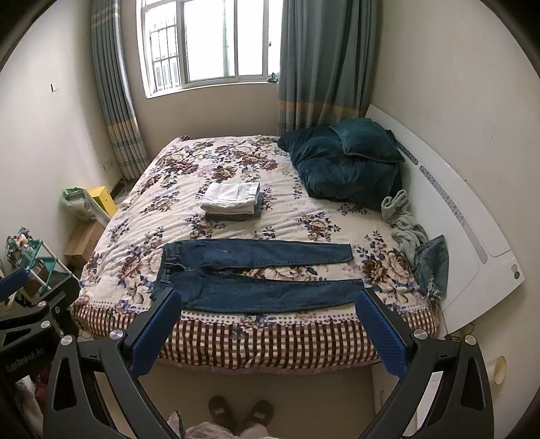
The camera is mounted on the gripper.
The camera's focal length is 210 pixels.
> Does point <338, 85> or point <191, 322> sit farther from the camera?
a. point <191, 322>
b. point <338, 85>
b
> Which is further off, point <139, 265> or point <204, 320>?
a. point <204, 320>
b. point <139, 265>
b
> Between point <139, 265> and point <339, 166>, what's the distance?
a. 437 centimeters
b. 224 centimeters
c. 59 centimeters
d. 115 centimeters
d
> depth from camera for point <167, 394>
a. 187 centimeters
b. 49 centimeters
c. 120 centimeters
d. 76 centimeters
d
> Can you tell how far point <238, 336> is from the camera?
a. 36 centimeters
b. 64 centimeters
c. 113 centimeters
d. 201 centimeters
b
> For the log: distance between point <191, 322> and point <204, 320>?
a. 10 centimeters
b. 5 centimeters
b
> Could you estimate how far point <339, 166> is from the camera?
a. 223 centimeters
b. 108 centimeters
b
